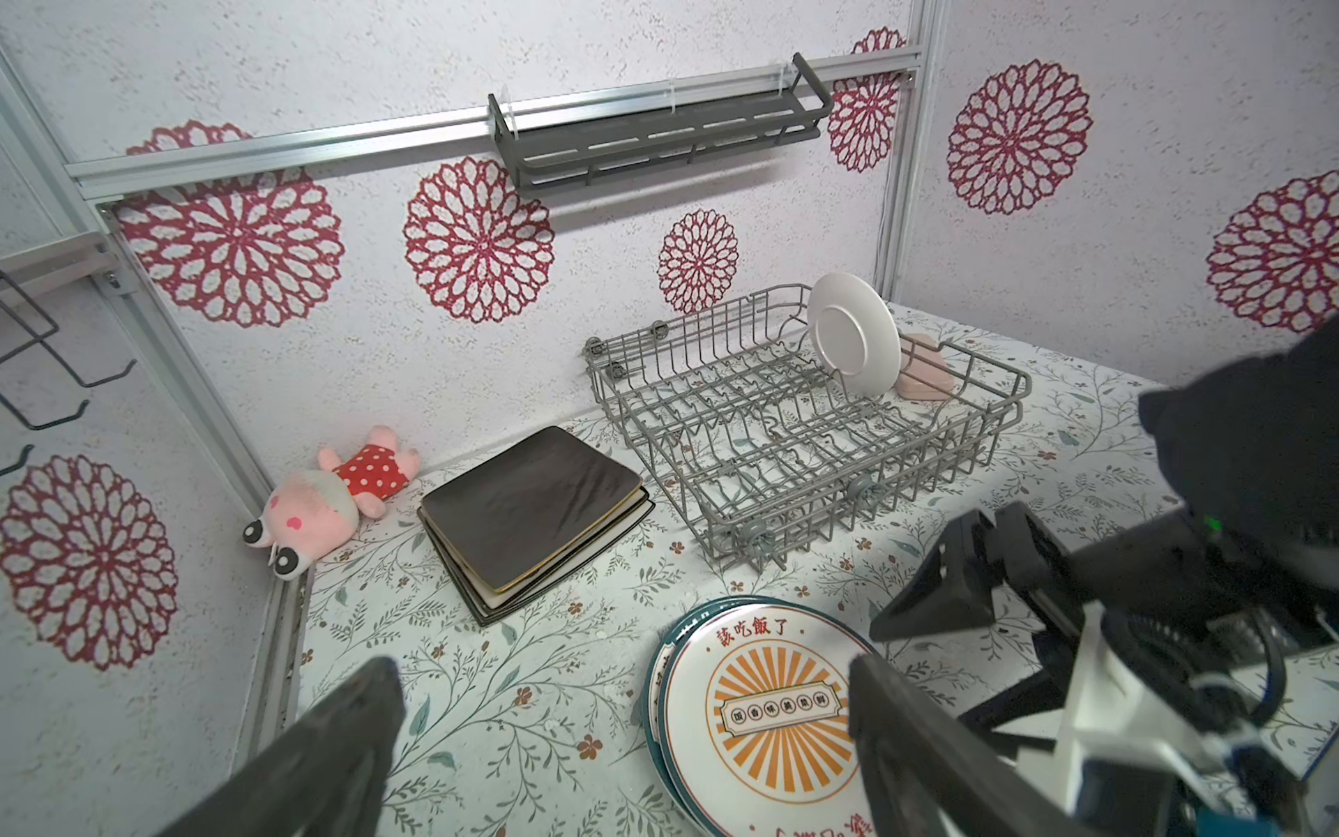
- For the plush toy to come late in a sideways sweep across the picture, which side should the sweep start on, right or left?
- right
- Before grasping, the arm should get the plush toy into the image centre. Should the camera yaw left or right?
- left
